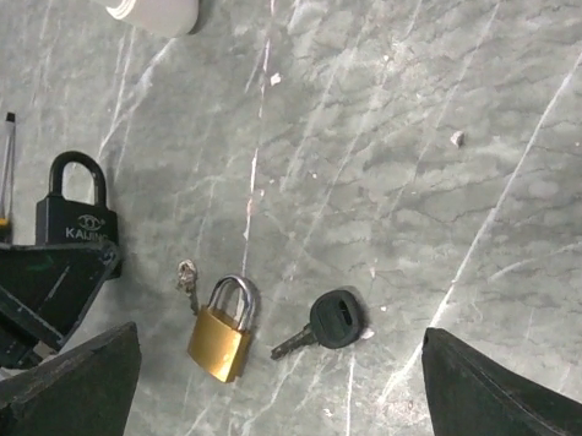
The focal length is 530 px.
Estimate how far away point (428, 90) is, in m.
0.227
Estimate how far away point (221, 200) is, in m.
0.311
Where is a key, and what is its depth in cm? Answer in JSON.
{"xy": [333, 328], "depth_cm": 25.5}
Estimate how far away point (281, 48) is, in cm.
28.0
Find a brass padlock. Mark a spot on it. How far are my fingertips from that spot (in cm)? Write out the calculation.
Where the fingertips would meet: pixel (278, 338), depth ≈ 14.9 cm
Brass padlock: pixel (218, 344), depth ≈ 29.8 cm
Ahead = object depth - fingertip depth = 29.8 - 14.9 = 14.9 cm
Right of the fingertips ≈ -3.9 cm
Down from the fingertips ≈ 2.2 cm
Distance = √(ahead² + right² + down²) = √(14.9² + (-3.9)² + 2.2²) = 15.6 cm
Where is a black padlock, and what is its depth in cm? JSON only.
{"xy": [74, 222], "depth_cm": 35.3}
